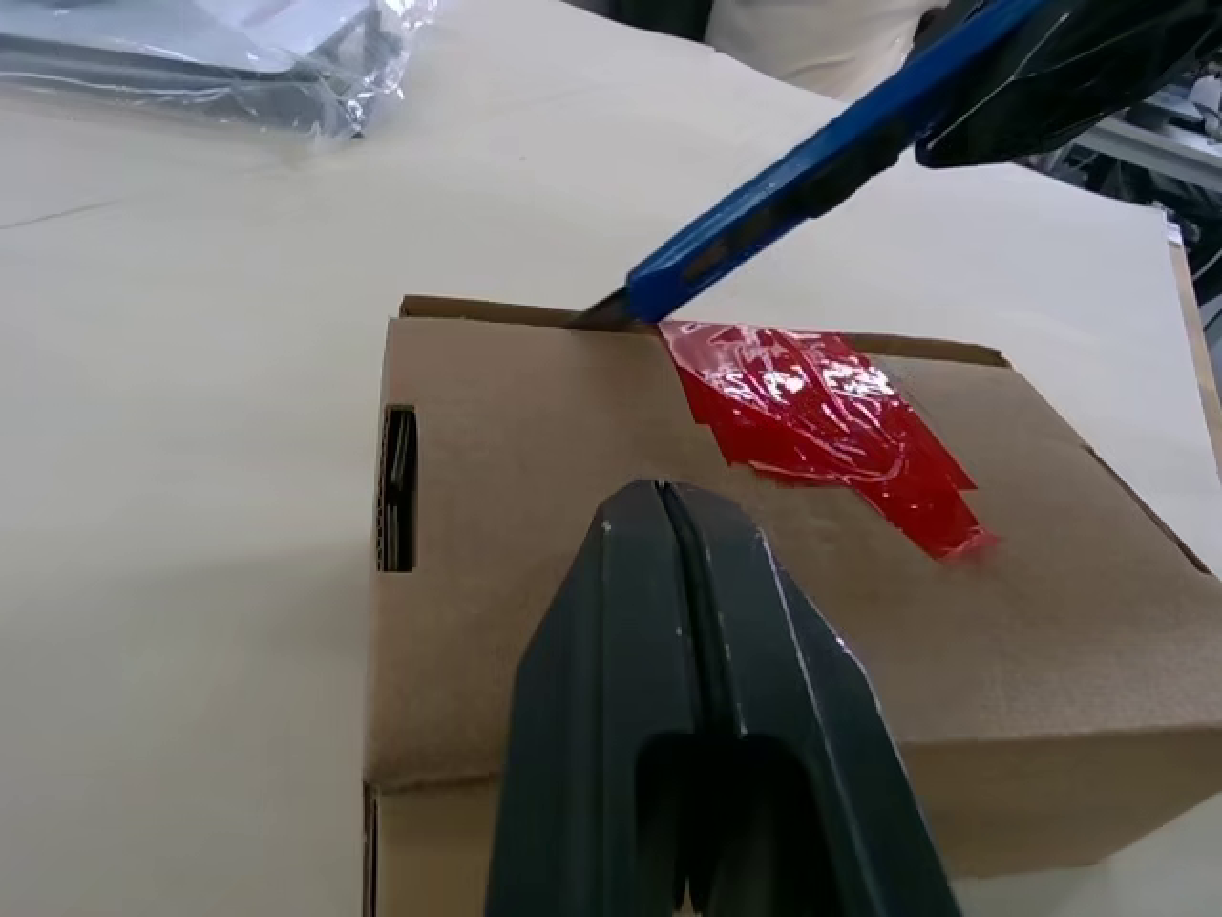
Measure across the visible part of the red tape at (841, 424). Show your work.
Real span ≈ 6.0 cm
Opposite edges: (669, 346), (975, 486)
Apparent span = √((975 − 669)² + (486 − 346)²) = 337 px
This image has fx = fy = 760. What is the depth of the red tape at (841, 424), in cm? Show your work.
Distance = focal length × real span ÷ apparent span = 760 × 6.0 ÷ 337 = 13.5 cm
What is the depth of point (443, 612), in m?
0.09
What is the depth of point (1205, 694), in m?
0.10
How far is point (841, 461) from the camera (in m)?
0.13
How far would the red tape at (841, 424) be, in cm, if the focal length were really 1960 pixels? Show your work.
Distance = focal length × real span ÷ apparent span = 1960 × 6.0 ÷ 337 = 34.9 cm
